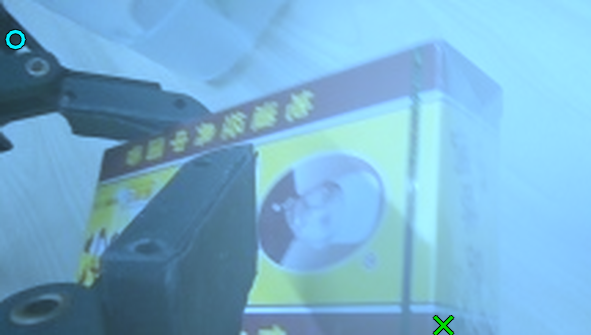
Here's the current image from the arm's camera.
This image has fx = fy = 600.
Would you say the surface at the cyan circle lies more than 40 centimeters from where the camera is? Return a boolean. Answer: False
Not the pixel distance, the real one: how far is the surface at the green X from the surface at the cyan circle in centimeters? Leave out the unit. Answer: 13.7
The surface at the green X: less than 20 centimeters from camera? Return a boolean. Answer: True
